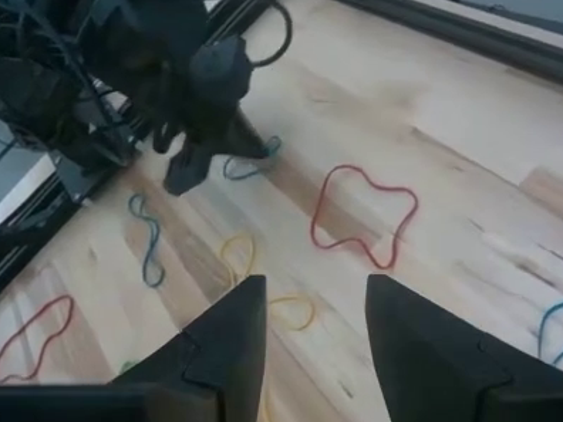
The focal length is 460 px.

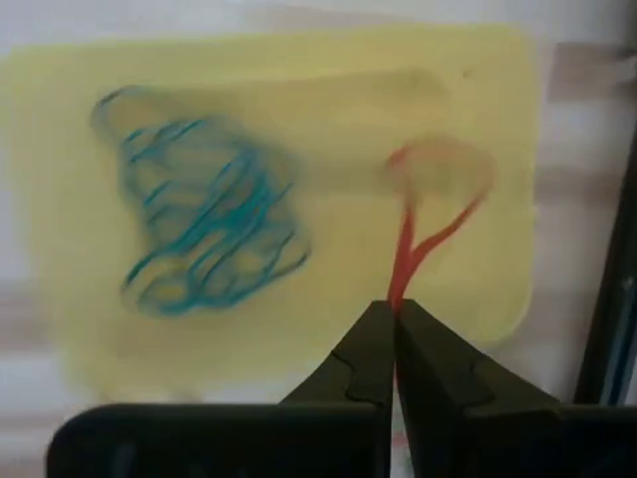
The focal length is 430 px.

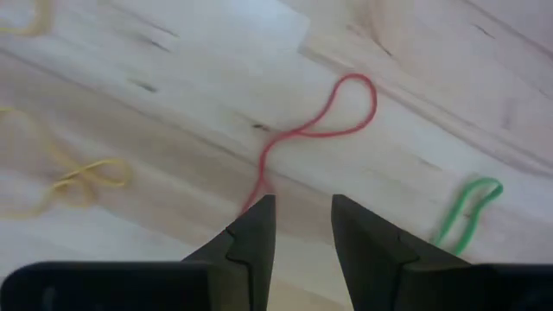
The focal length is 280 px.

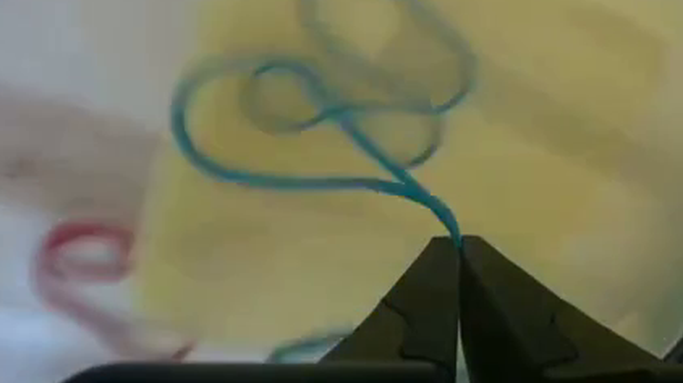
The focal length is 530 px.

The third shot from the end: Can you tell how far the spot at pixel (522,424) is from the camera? 4.0cm
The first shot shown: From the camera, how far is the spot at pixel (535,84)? 40.5cm
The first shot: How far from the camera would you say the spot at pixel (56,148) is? 59.3cm
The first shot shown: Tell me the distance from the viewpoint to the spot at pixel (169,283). 50.3cm
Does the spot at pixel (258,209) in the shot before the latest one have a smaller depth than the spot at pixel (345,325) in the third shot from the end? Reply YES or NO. YES
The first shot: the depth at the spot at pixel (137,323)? 49.9cm
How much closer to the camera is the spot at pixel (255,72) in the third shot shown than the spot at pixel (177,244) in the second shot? 4.8cm
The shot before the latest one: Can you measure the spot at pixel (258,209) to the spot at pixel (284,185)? 11.1cm
